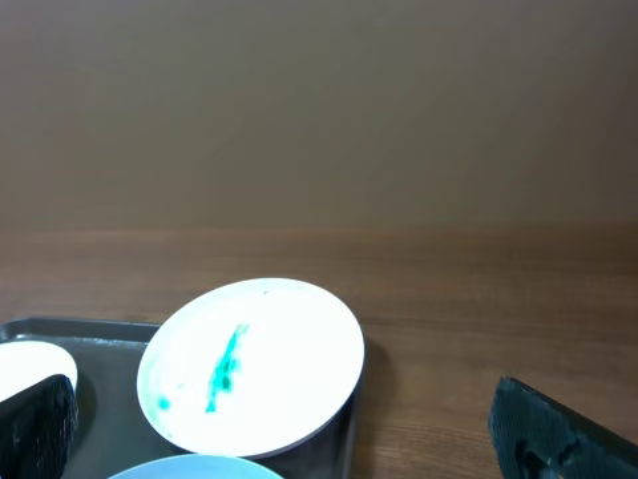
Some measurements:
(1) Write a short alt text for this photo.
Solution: A dark tray holding round plates sits on a brown wooden surface, with gripper fingers at the lower edges.
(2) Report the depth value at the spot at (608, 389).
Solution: 13.1 in.
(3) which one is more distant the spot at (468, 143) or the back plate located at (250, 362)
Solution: The spot at (468, 143).
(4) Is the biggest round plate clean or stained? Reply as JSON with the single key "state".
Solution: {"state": "stained"}
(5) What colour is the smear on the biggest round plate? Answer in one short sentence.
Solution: The smear is a bluish green.
